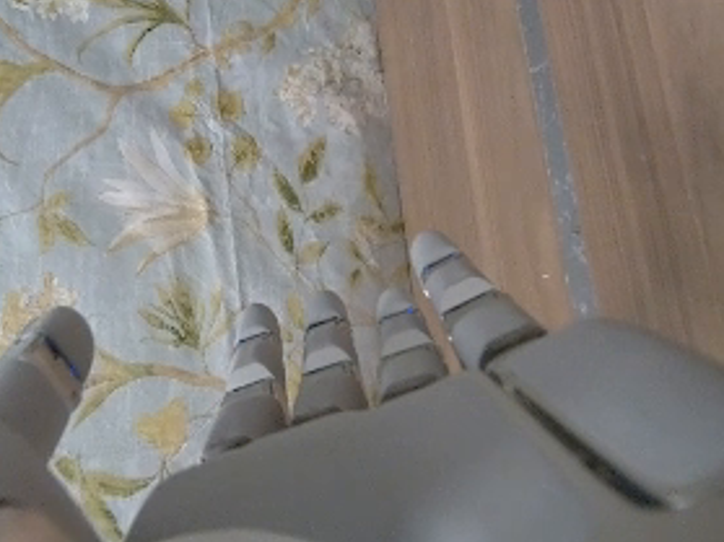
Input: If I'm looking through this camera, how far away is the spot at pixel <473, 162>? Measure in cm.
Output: about 41.5 centimetres
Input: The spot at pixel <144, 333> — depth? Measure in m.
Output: about 0.455 metres
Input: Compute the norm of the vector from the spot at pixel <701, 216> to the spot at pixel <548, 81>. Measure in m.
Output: about 0.113 metres
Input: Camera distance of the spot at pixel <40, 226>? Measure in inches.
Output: about 17.9 inches
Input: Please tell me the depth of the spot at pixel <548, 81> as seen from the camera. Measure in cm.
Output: about 32.0 centimetres
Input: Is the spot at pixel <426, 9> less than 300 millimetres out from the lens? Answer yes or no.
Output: no
